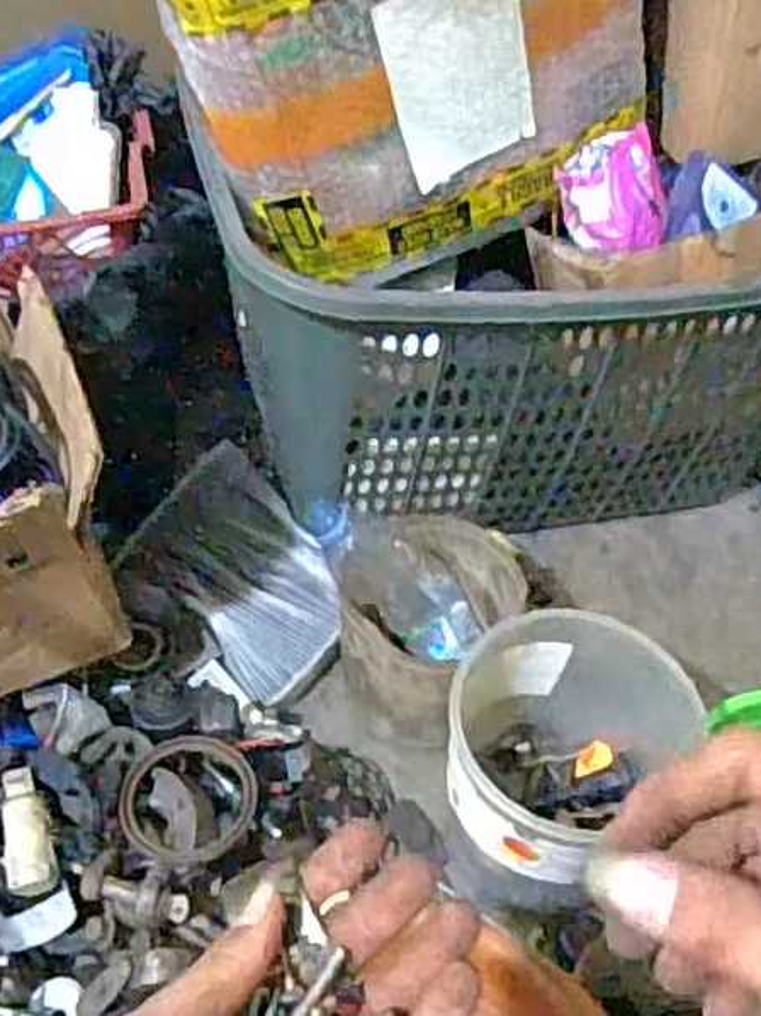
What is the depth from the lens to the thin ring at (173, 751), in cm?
75.2
